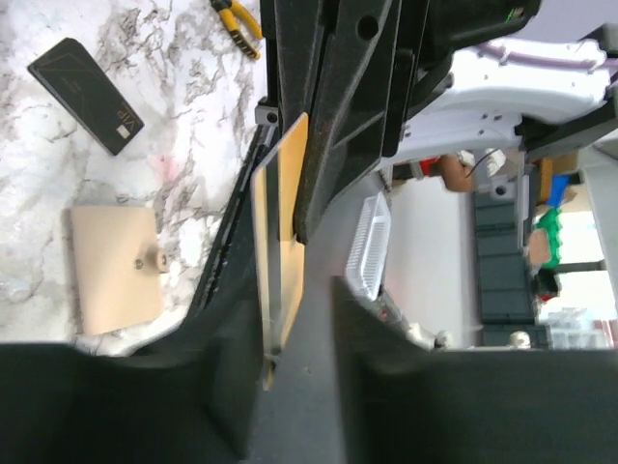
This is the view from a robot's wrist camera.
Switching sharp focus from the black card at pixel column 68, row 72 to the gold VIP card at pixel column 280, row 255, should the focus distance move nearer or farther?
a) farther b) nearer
b
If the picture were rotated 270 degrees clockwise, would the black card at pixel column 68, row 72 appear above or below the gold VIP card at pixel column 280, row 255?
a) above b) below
b
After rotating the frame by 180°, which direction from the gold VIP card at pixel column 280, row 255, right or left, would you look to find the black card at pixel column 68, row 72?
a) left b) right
b
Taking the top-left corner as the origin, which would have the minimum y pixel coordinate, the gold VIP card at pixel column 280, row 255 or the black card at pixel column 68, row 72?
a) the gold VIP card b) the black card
b
